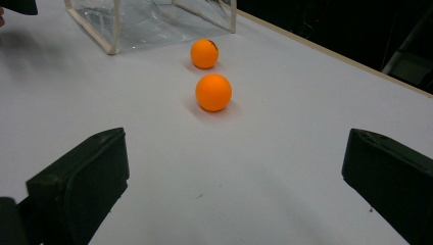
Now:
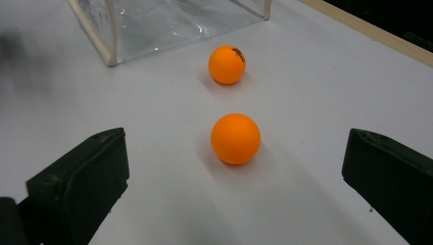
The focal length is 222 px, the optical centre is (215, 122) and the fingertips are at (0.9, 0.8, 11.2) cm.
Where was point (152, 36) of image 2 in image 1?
[143, 37]
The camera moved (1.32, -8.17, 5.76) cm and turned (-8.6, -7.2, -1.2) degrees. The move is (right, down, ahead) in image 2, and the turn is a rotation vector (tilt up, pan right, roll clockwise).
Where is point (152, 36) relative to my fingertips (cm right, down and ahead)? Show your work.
In image 1: (143, 37)
Lens distortion: small
Without the rotation = (143, 37) rotated by (8.6, 7.2, 1.2) degrees = (171, -2)
Parallax in y = -2 - 36 = -38 px
Pixels from centre = -2 - 122 = -124 px
Depth = (focal length × move down - pixels from centre × move ahead) / parallax = (222 × (-8.17) - (-124) × 5.76) / (-38) = (-1813.74 - (-714.24)) / (-38) = -1099.5 / (-38) = 28.9 cm
Right of the camera = (x - centre x) × depth / focal length = (152 - 215) × 28.9 / 222 = -8.2 cm
Down from the camera = (y - centre y) × depth / focal length = (36 - 122) × 28.9 / 222 = -11.2 cm
Offset = (right, down, depth) - fingertips = (-8.2, -11.2, 28.9) - (0.9, 0.8, 11.2) = (-9.1, -12.0, 17.7) cm
Would the fingertips close on that exact spot? no
